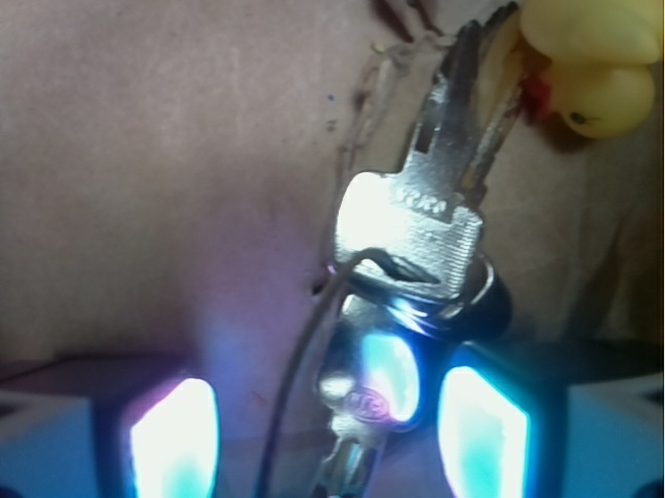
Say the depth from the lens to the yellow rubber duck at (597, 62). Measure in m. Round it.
About 0.05 m.
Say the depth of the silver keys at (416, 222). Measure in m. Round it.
About 0.06 m.
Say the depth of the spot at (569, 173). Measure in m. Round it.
About 0.07 m.
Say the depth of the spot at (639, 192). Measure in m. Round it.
About 0.07 m.
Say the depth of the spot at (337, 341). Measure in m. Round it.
About 0.07 m.
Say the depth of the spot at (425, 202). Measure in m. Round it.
About 0.06 m.
